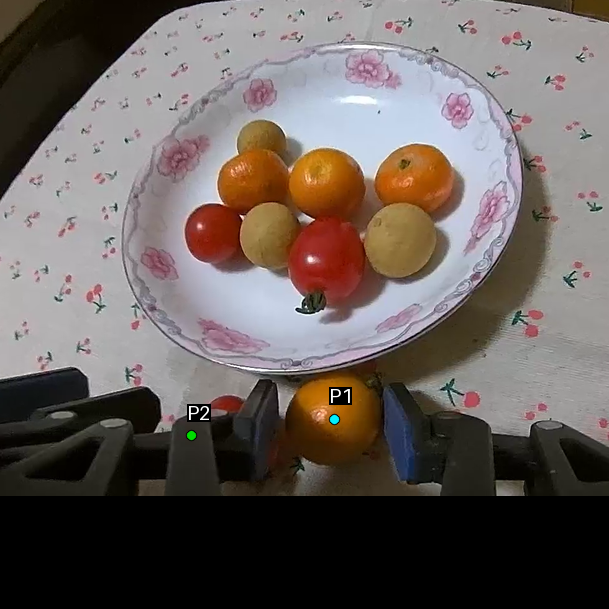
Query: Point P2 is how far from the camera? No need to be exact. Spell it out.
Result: nine centimetres
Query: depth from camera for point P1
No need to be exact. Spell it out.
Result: thirteen centimetres
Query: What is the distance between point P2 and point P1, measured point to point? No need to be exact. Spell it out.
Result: five centimetres
